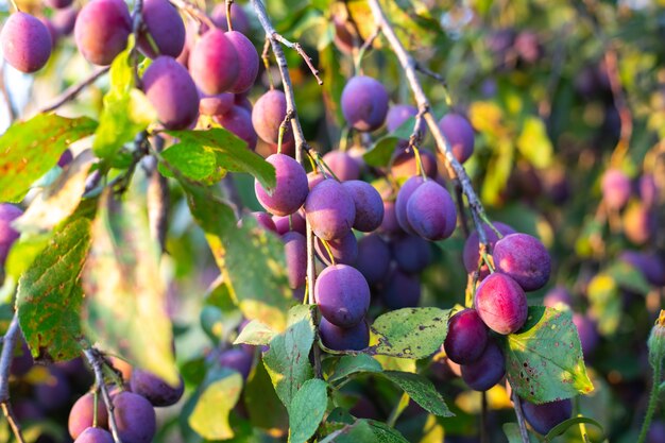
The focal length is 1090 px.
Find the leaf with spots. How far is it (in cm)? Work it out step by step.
Pixel: (129, 287)
Edges: (109, 196), (143, 368)
Apparent span = sqrt((143 - 109)**2 + (368 - 196)**2) = 175 px
Actual span ~ 7.0 cm
Distance = focal length * actual span / apparent span = 1090 * 7.0 / 175 = 43.6 cm
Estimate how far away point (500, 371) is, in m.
0.584
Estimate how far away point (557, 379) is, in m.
0.560
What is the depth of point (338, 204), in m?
0.534
